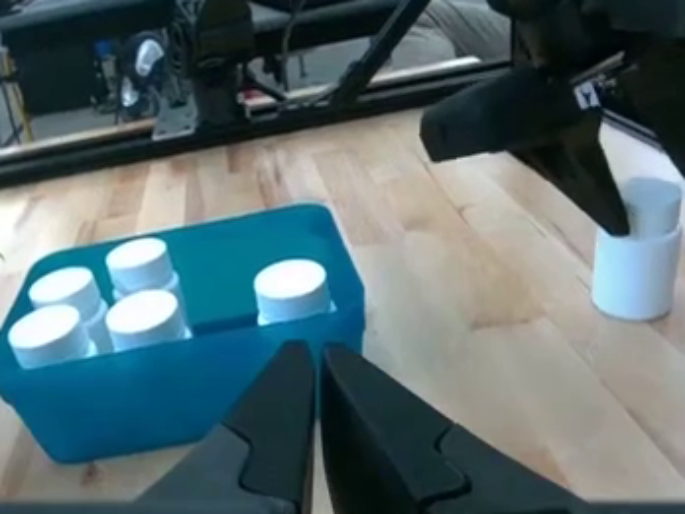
**Question:** Which has the larger depth value, point (540,383) or point (337,180)? Answer in JSON.
**Answer:** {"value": "point (337,180)"}

**Question:** need distance point (126,302) to point (540,383)
[millimetres] Answer in JSON.
**Answer:** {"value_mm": 213}

**Question:** Tell me how far into the scene point (270,117) sits, measured from the camera. [millimetres] Answer in JSON.
**Answer:** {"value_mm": 773}

**Question:** Any idea how far point (337,180) is from point (144,223), in millimetres? Answer in JSON.
**Answer:** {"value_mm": 191}

**Question:** Tell me the distance between point (613,483) and point (270,117). [millimetres] Answer in JSON.
**Answer:** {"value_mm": 591}

**Question:** Is point (613,483) or is point (144,223) the farther one from the camera? Answer in JSON.
**Answer:** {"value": "point (144,223)"}

**Question:** Checking: how far is point (60,16) from my camera right now, in millimetres? Answer in JSON.
**Answer:** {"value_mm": 1074}

**Question:** what is distance of point (126,302) to the camera
[millimetres] Answer in JSON.
**Answer:** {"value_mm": 306}

